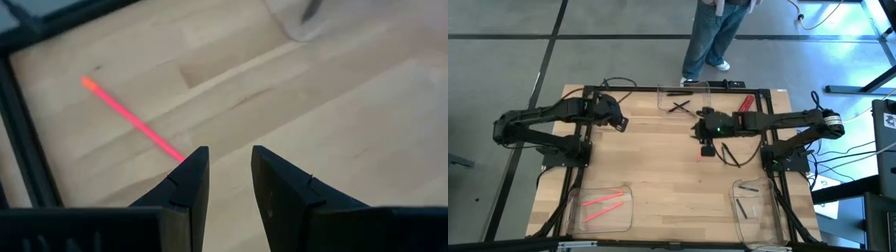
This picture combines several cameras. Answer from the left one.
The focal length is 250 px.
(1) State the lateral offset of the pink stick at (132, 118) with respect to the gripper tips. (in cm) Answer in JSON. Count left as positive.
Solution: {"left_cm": 10.1}
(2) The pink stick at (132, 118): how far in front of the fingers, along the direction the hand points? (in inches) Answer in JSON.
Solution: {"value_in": 7.3}
